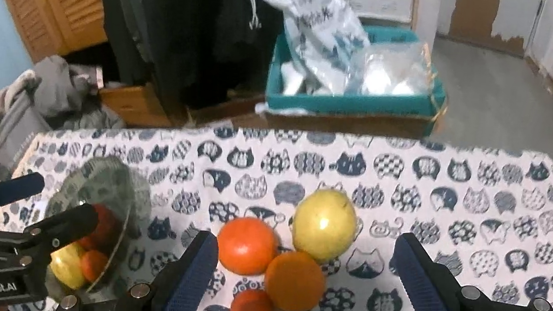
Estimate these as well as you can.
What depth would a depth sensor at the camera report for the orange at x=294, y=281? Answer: 23.5 cm
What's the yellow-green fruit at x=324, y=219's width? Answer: 6.4 cm
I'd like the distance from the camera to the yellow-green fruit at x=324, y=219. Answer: 26.5 cm
